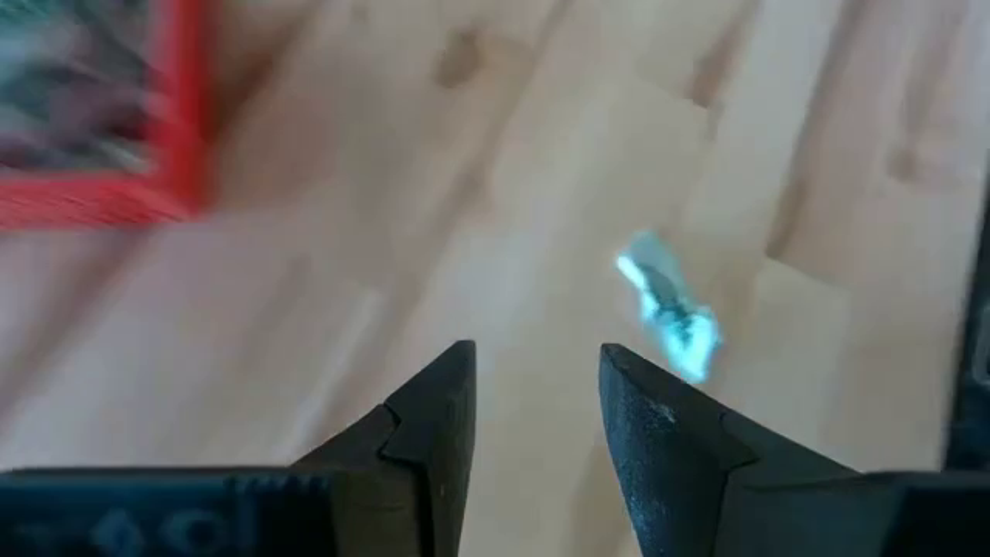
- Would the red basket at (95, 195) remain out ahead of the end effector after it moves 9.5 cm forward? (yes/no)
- No
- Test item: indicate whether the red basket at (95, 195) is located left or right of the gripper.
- Left, that's it.
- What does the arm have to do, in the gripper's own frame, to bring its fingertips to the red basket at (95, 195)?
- Move the gripper 14.5 cm left, 2.6 cm up and 6.9 cm forward.
